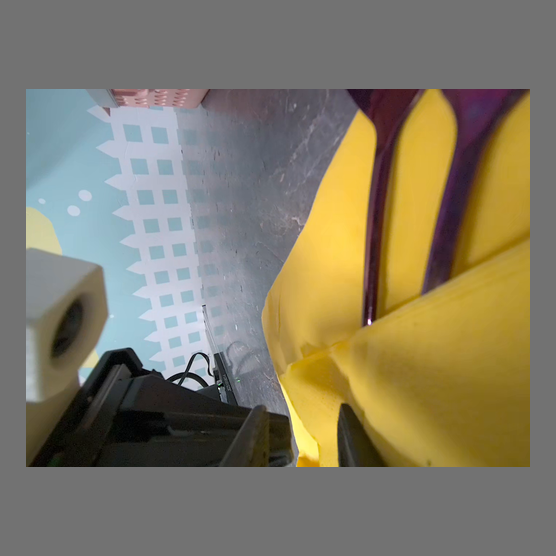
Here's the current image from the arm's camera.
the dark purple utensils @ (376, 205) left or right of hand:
Right.
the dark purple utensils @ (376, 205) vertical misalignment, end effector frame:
Up 3.0 in.
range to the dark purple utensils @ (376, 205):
2.5 in.
